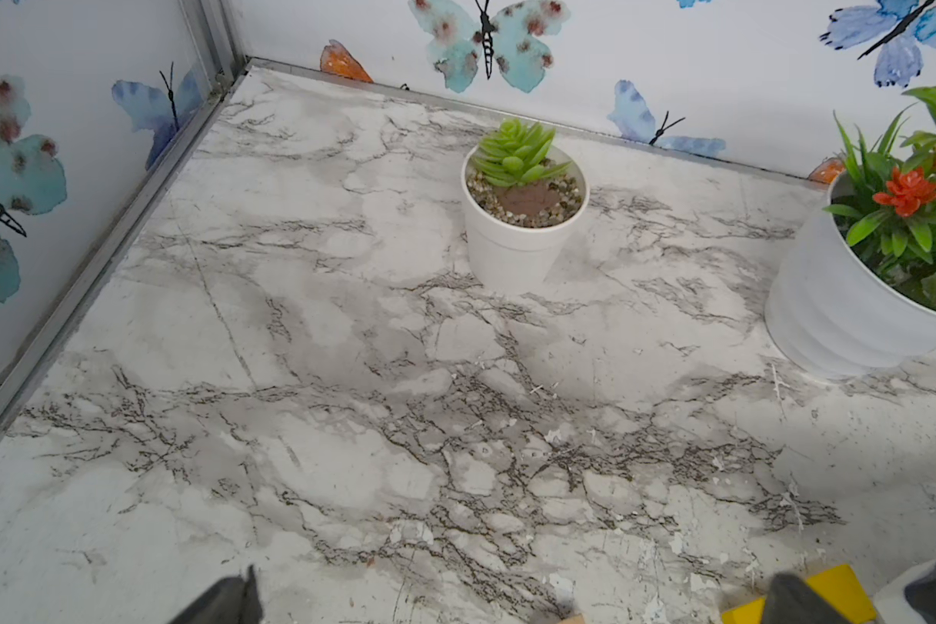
Tell me how much farther the gripper must advance to line up with the yellow block at pixel [745, 618]. Use inches. approximately 5.1 in
left or right of the gripper, the yellow block at pixel [745, 618]? right
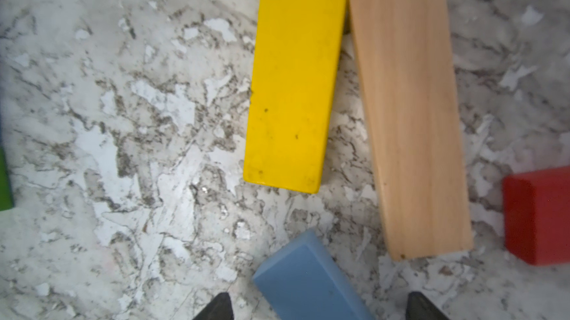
Tell me how much farther the gripper must advance to line up with the yellow bar at pixel [302, 15]. Use inches. approximately 1.1 in
left or right of the gripper, the red block at pixel [565, 204]? right
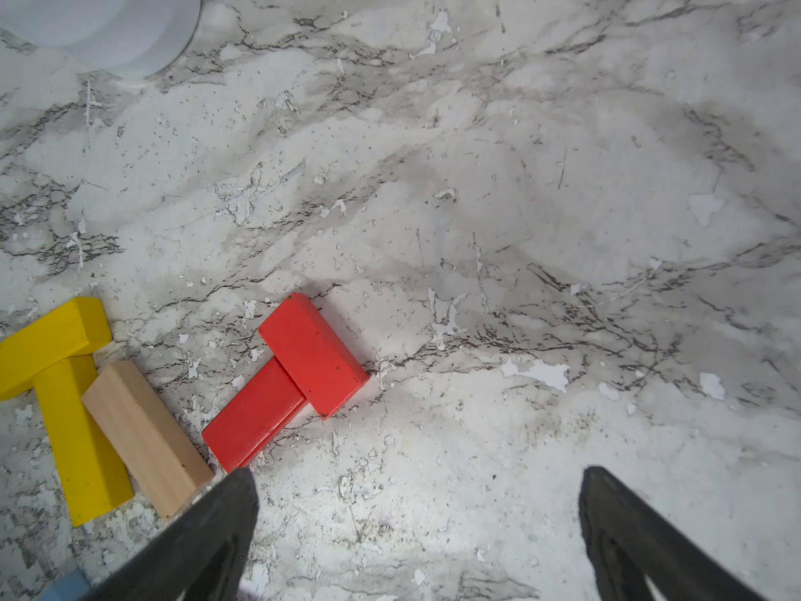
Tell me how much farther the gripper must advance to line up with the yellow bar at pixel [91, 468]. Use inches. approximately 2.9 in
left or right of the gripper, the yellow bar at pixel [91, 468]? left
